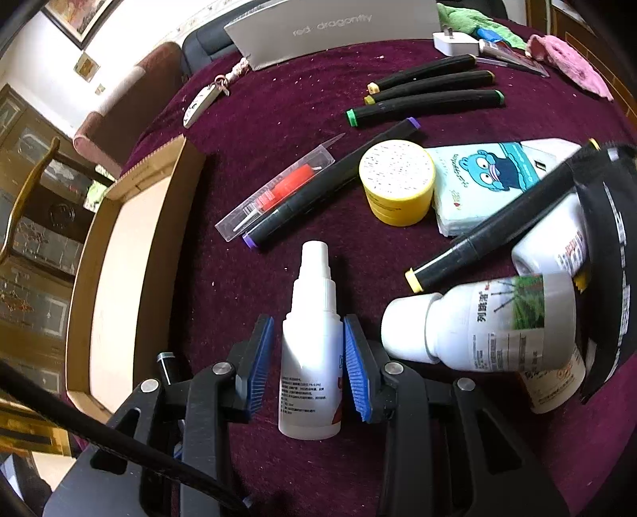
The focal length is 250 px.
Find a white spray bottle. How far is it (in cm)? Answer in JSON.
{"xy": [313, 341], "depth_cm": 9.7}
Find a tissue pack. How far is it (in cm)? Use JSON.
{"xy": [489, 179], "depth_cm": 10.1}
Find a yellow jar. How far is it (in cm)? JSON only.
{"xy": [398, 183], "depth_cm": 10.7}
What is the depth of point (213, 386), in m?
0.066
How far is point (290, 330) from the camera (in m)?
0.101
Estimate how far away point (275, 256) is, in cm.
15.7
